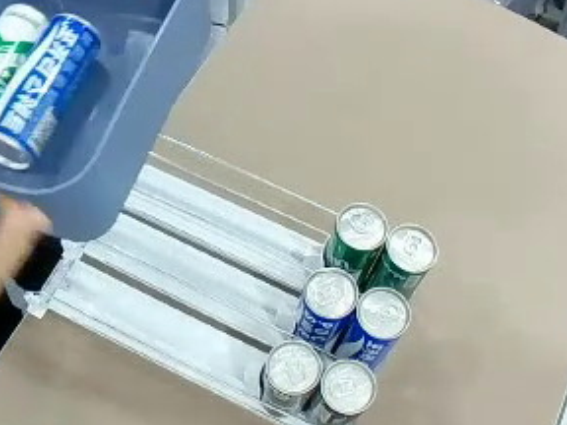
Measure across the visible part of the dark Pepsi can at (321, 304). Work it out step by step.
True size ≈ 4.7 cm
Endpoints: (301, 295), (347, 317)
Size in the image = √((347 − 301)² + (317 − 295)²) = 51 px
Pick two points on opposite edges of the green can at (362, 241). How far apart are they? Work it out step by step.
True size ≈ 5.0 cm
Endpoints: (334, 229), (381, 249)
Size in the image = √((381 − 334)² + (249 − 229)²) = 51 px
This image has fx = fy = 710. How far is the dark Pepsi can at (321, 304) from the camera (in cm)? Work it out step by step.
Depth = focal length × true size ÷ size in the image = 710 × 4.7 ÷ 51 = 65.4 cm
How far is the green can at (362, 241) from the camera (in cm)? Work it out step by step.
Depth = focal length × true size ÷ size in the image = 710 × 5.0 ÷ 51 = 69.6 cm
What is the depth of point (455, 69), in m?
0.93
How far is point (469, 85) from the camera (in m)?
0.92
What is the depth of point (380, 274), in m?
0.70
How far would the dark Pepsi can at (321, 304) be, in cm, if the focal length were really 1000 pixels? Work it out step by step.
Depth = focal length × true size ÷ size in the image = 1000 × 4.7 ÷ 51 = 92.2 cm
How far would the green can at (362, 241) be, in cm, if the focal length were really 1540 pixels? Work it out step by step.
Depth = focal length × true size ÷ size in the image = 1540 × 5.0 ÷ 51 = 151.0 cm
